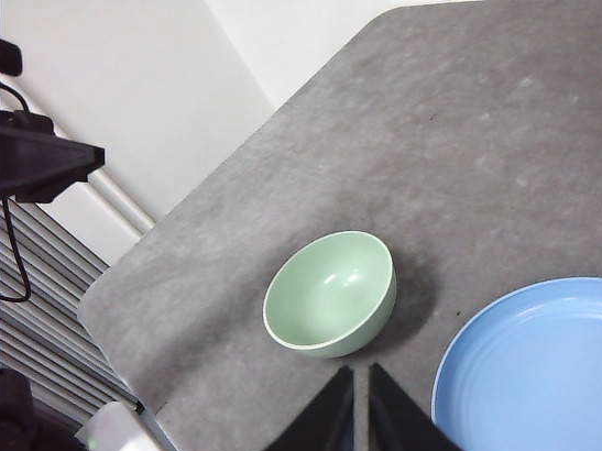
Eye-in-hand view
> Which way is the blue plate at pixel column 581, row 397 from the fingertips, left or right, and how far?
For the blue plate at pixel column 581, row 397: 15.9 cm right.
> Quick sanity check: is the green bowl at pixel column 330, row 292 closer than 30 cm to the end effector tips?
Nope.
> End effector frame, image vertical: up or down toward the blue plate at pixel column 581, row 397?
Nudge it down.
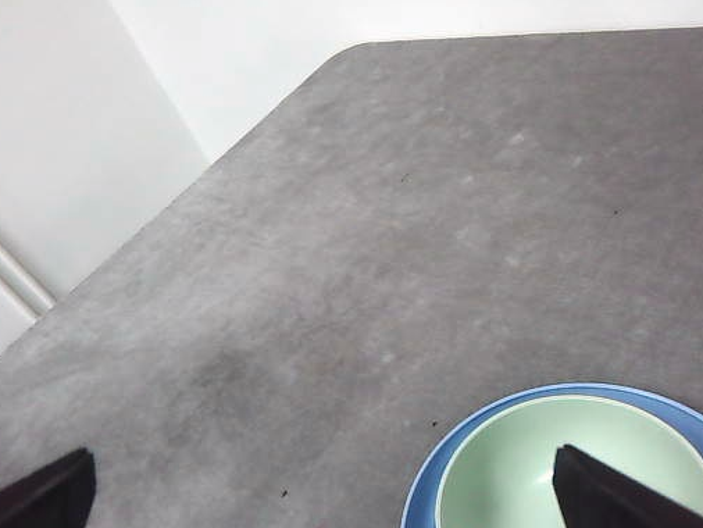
> Which way is the bowl at pixel column 570, row 520 from the fingertips, left or right, and how far?
For the bowl at pixel column 570, row 520: 4.4 cm right.
